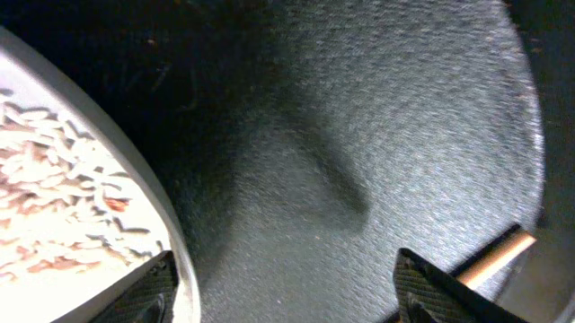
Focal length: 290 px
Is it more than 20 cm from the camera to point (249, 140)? No.
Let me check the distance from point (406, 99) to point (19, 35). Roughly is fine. Approximately 10 cm.
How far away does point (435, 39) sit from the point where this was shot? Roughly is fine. Approximately 8 cm.
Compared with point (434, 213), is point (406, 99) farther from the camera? No.
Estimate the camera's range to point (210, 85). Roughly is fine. Approximately 8 cm.
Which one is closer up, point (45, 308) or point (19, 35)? Point (19, 35).
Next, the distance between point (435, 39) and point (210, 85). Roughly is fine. Approximately 6 cm.
